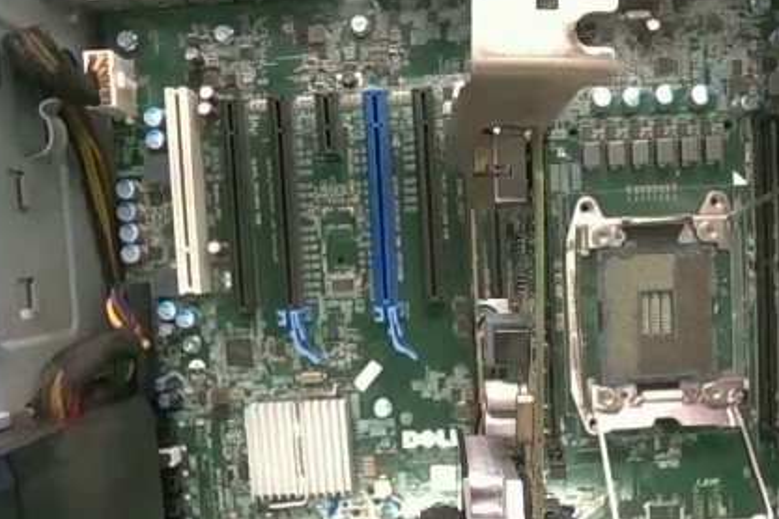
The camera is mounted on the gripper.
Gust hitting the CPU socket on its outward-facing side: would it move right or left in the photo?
left

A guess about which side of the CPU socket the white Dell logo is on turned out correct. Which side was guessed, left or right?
left

